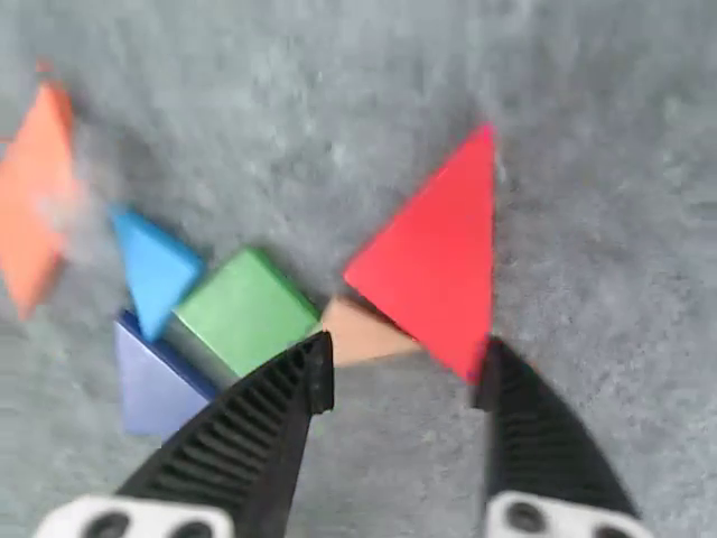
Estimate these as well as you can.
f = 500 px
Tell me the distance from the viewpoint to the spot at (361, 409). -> About 7.5 inches.
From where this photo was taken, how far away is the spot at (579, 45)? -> About 6.2 inches.
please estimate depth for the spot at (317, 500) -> About 7.9 inches.
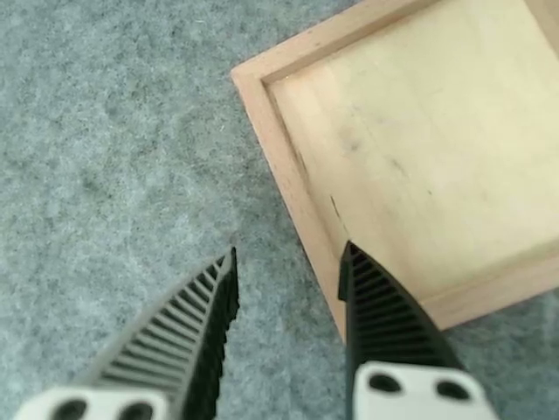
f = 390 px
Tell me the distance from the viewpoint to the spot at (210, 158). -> About 6.6 inches.
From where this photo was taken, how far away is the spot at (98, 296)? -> About 6.7 inches.
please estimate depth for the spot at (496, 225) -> About 5.5 inches.
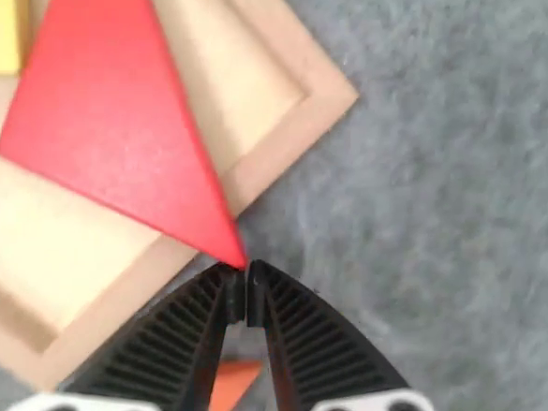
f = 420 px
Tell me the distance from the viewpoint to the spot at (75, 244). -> About 4.7 inches.
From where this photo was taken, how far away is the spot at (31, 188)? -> About 4.5 inches.
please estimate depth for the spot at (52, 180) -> About 4.2 inches.
